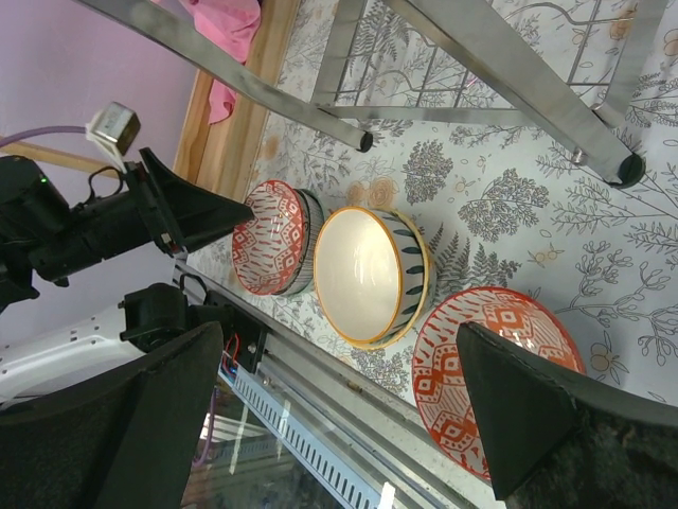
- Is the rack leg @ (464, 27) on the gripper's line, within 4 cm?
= no
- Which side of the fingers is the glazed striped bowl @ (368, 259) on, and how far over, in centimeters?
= right by 2.3
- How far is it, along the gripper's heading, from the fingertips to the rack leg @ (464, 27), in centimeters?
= 7.2
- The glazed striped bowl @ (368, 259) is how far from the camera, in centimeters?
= 37.7
